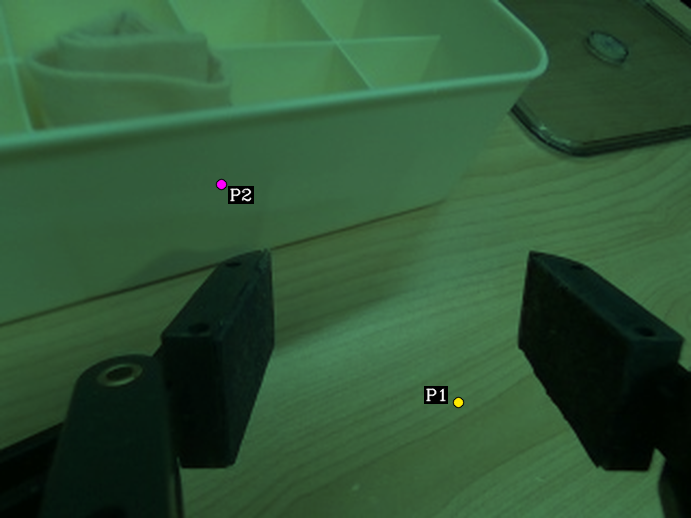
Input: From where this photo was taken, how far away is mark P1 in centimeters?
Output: 17.2
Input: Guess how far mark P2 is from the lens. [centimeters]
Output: 13.6
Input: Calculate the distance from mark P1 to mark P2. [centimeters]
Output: 11.4
